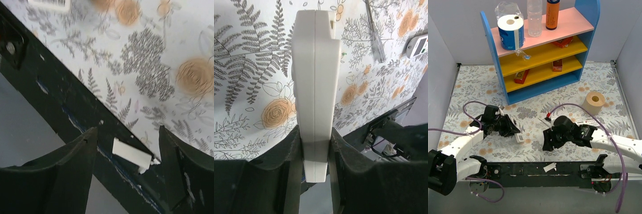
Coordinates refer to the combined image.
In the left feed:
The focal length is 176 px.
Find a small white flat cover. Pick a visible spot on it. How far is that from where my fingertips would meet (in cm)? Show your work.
Where the fingertips would meet: pixel (128, 131), depth: about 14.9 cm
Small white flat cover: pixel (131, 155), depth: about 25.3 cm
Ahead = object depth - fingertip depth = 25.3 - 14.9 = 10.4 cm
Right of the fingertips: about 0.3 cm
Down from the fingertips: about 4.8 cm
Total distance = sqrt(ahead^2 + right^2 + down^2) = sqrt(10.4^2 + 0.3^2 + 4.8^2) = 11.5 cm
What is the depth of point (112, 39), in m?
0.214
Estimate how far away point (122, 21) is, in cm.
20.2
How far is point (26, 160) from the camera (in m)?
0.414
